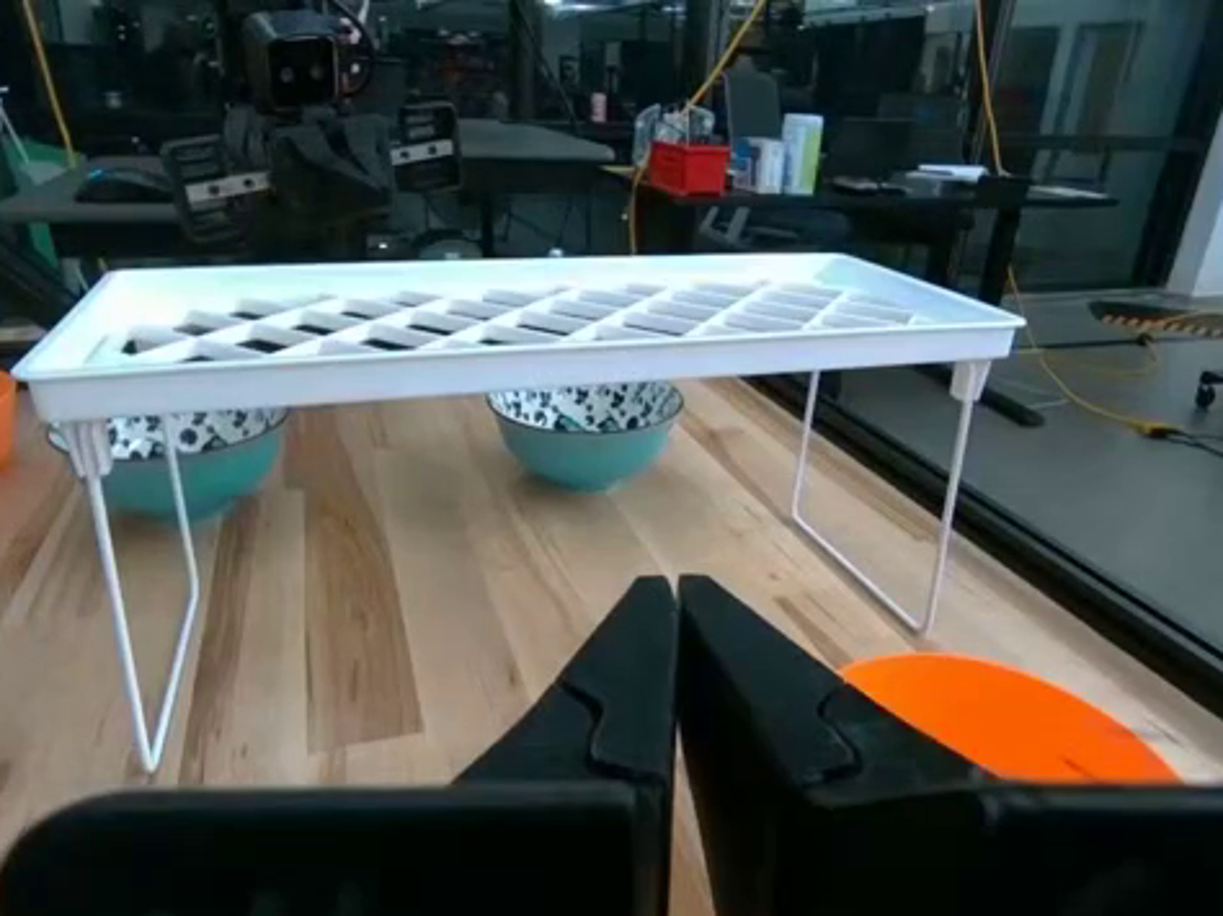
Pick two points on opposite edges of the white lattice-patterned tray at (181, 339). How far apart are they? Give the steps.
True span ≈ 35.1 cm
Edges: (35, 350), (942, 289)
Apparent span = √((942 − 35)² + (350 − 289)²) = 909 px
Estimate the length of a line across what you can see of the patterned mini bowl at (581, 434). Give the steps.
True span ≈ 9.5 cm
Edges: (506, 443), (666, 434)
Apparent span = √((666 − 506)² + (443 − 434)²) = 160 px
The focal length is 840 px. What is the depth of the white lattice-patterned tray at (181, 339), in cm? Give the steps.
Depth = focal length × true span ÷ apparent span = 840 × 35.1 ÷ 909 = 32.4 cm
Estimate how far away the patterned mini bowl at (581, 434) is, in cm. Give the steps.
Depth = focal length × true span ÷ apparent span = 840 × 9.5 ÷ 160 = 49.9 cm
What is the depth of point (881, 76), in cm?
354.3
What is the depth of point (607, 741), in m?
0.063
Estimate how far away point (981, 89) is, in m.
3.444
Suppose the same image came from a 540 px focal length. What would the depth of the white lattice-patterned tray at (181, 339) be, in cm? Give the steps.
Depth = focal length × true span ÷ apparent span = 540 × 35.1 ÷ 909 = 20.9 cm
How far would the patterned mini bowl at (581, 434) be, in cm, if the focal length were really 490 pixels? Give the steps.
Depth = focal length × true span ÷ apparent span = 490 × 9.5 ÷ 160 = 29.1 cm
